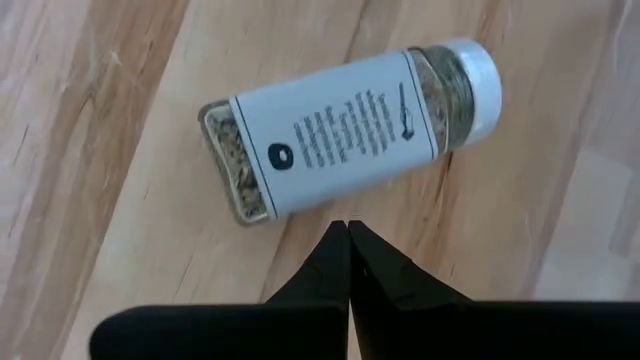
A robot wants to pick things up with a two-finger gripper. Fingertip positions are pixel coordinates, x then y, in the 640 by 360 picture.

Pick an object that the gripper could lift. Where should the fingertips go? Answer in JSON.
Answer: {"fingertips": [[322, 55], [367, 202]]}

